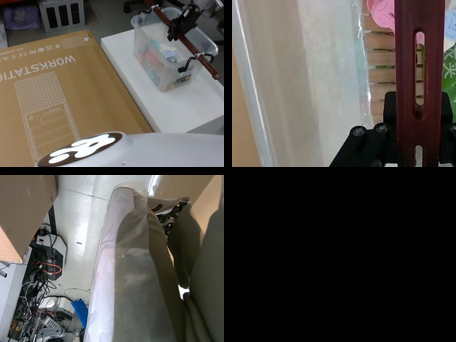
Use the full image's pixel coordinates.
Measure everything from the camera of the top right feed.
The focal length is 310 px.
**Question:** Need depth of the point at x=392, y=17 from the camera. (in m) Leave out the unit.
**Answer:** 0.228

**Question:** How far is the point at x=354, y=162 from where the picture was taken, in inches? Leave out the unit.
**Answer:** 5.7

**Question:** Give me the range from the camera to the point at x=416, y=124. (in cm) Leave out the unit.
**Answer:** 14.0

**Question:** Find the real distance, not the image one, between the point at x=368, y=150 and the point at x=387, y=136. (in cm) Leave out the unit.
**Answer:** 1.3

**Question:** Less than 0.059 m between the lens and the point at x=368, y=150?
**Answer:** No

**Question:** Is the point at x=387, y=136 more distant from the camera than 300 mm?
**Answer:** No

